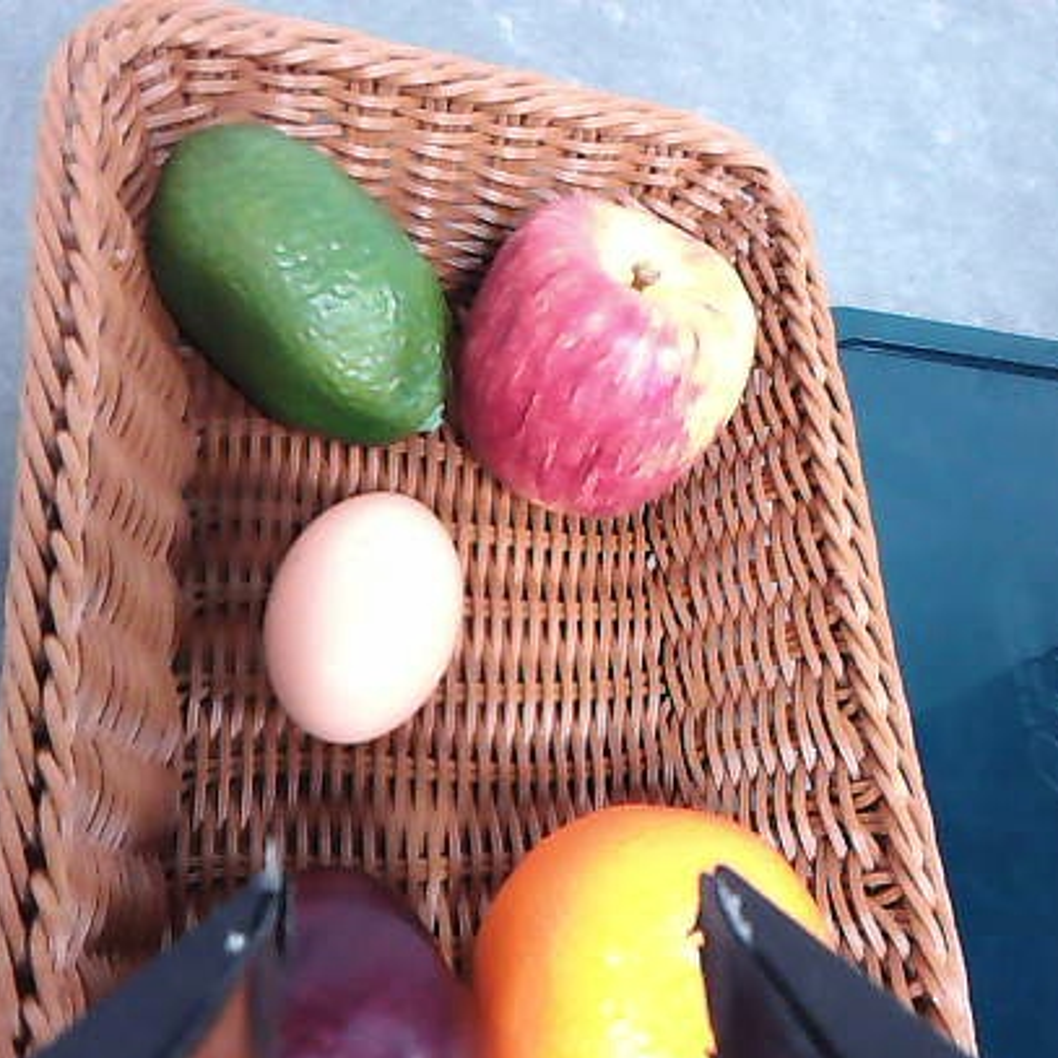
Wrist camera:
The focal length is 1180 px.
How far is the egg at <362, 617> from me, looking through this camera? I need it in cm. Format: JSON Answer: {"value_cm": 25.6}
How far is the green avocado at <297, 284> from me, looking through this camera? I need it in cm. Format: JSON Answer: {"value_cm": 26.8}
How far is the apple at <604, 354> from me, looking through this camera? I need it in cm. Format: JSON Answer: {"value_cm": 27.0}
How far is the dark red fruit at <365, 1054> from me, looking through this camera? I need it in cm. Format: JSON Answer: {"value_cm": 20.5}
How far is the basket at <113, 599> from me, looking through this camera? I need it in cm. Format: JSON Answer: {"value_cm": 24.1}
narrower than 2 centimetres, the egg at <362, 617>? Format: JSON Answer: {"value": false}
